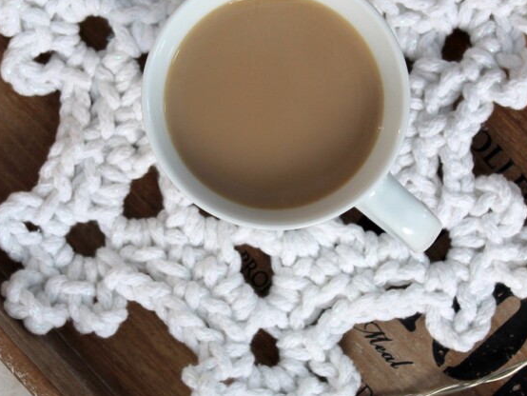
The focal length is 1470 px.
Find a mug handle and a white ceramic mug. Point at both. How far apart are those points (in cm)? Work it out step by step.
Mug handle: pixel (400, 214), depth ≈ 47.9 cm
White ceramic mug: pixel (392, 126), depth ≈ 48.4 cm
Difference across the image ≈ 2.9 cm
Depth difference = 48.4 - 47.9 = 0.5 cm
Straight-line distance = √(difference across the image² + depth difference²) = √(2.9² + 0.5²) = 2.9 cm
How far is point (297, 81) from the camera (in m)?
0.49
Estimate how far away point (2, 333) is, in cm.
51.2
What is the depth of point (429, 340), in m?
0.53
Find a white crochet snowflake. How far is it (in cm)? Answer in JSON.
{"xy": [310, 256], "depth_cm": 52.3}
